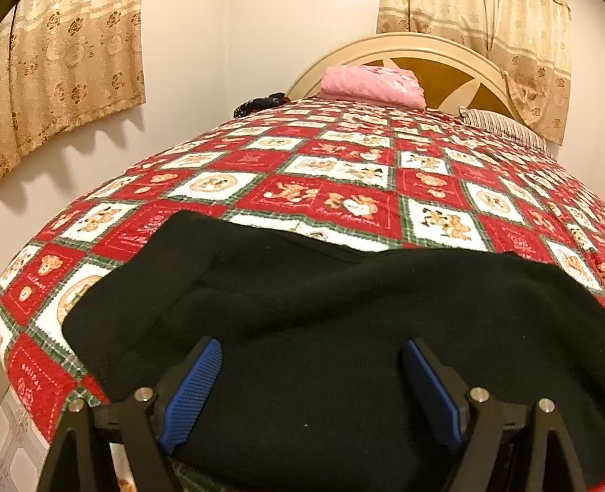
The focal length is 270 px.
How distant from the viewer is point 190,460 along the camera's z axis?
6.3cm

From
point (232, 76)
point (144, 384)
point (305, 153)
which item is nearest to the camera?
point (144, 384)

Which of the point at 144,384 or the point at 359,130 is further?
the point at 359,130

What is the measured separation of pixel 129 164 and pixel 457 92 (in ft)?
6.482

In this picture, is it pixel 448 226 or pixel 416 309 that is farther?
pixel 448 226

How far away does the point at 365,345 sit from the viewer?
10.8 centimetres

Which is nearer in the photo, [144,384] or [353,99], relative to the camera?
[144,384]

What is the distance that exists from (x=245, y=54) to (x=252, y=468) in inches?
86.57

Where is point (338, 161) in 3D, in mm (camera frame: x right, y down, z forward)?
(50, -120, 361)

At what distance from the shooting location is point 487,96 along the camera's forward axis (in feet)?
3.991

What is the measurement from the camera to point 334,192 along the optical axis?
27.3 centimetres

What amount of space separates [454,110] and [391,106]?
596 millimetres

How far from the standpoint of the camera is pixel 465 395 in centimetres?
6.1

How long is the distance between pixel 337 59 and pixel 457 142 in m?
1.276

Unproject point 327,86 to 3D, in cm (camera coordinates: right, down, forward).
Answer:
(12.5, -85.3, 122.3)

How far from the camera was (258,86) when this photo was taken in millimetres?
1709

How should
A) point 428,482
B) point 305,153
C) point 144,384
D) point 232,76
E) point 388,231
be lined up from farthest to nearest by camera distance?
point 232,76 > point 305,153 > point 388,231 > point 144,384 > point 428,482

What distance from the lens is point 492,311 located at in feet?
0.377

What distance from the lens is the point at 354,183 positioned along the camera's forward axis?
29.5 centimetres

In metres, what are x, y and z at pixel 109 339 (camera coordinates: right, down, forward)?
(-0.093, 0.042, 0.096)

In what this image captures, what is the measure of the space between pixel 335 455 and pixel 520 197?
0.439m

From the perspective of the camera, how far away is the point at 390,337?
0.362ft

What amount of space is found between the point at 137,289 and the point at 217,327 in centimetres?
5.4
